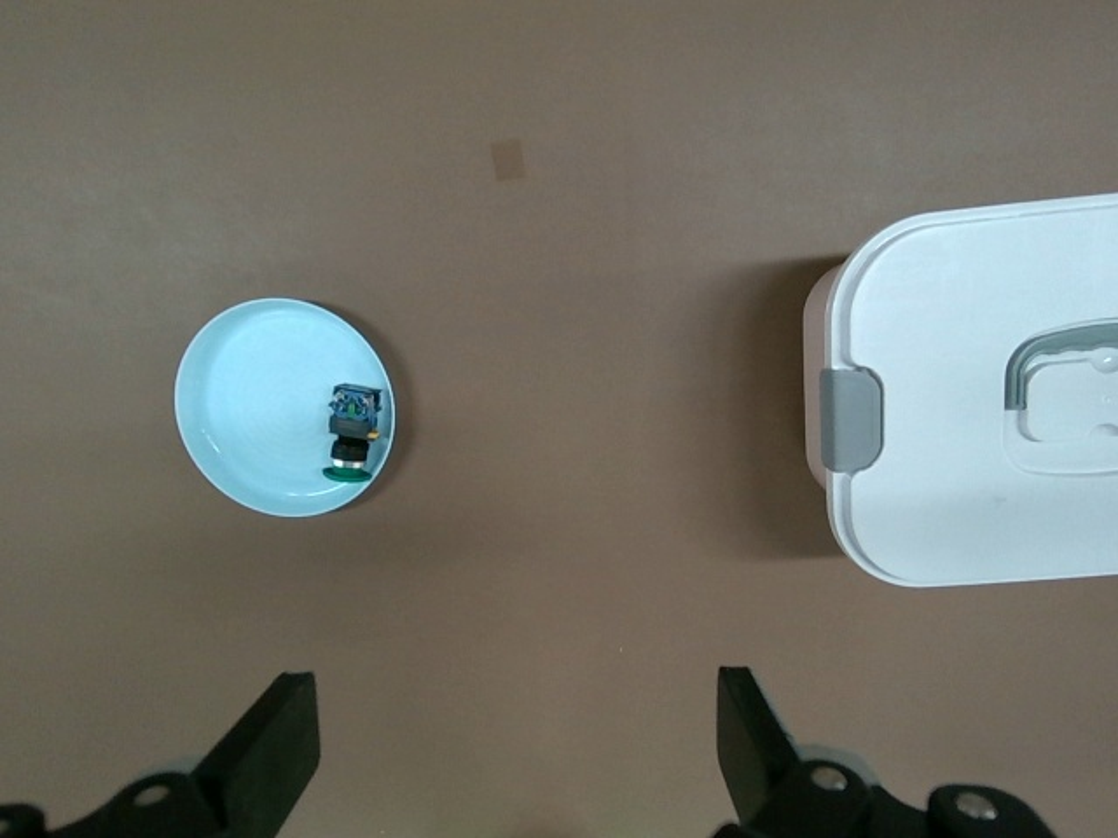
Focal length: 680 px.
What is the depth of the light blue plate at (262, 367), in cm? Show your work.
Actual span ≈ 18.5 cm
Opposite edges: (284, 299), (284, 515)
Apparent span = 515 - 299 = 216 px
Depth = focal length · actual span / apparent span = 680 · 18.5 / 216 = 58.2 cm
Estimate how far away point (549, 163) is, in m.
0.536
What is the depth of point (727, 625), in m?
0.611
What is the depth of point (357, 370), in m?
0.569
